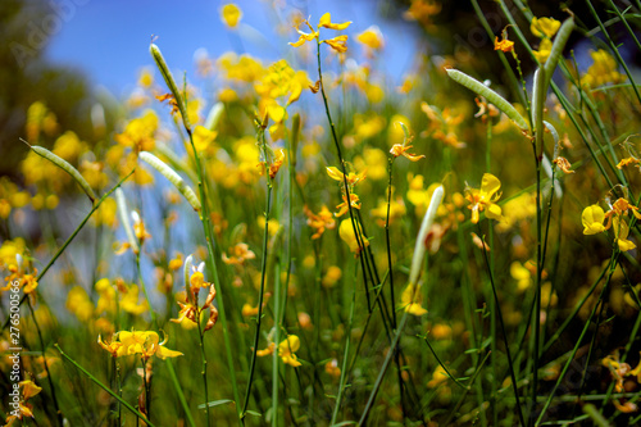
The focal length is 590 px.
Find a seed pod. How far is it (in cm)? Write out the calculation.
Location: (423, 235)
Edges: (410, 282), (439, 186)
Size in the image = √((439 - 410)² + (282 - 186)²) = 100 px
Real size ≈ 5.2 cm
Depth = focal length · real size / size in the image = 590 · 5.2 / 100 = 30.7 cm
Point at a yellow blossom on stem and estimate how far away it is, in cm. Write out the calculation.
Location: (137, 345)
Edges: (98, 340), (181, 353)
Size in the image = √((181 - 98)² + (353 - 340)²) = 84 px
Real size ≈ 5.4 cm
Depth = focal length · real size / size in the image = 590 · 5.4 / 84 = 37.9 cm
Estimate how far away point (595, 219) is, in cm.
39.5
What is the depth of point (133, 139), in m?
0.545
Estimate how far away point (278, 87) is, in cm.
42.8
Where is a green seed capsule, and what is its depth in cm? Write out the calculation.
Location: (171, 83)
Edges: (151, 44), (190, 132)
Size in the image = √((190 - 151)² + (132 - 44)²) = 96 px
Real size ≈ 6.1 cm
Depth = focal length · real size / size in the image = 590 · 6.1 / 96 = 37.5 cm
